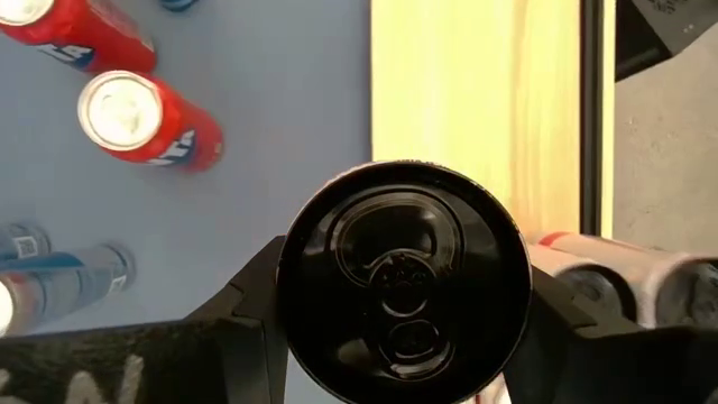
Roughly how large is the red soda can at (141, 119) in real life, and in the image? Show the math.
Real size ≈ 12.5 cm
Endpoints: (79, 104), (222, 140)
Apparent size = sqrt((222 - 79)^2 + (140 - 104)^2) = 147 px
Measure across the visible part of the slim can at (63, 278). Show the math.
Real size ≈ 5.1 cm
Endpoints: (58, 252), (70, 312)
Apparent size = sqrt((70 - 58)^2 + (312 - 252)^2) = 61 px
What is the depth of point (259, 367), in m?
0.07
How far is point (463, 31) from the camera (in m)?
0.34
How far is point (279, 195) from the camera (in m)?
0.37
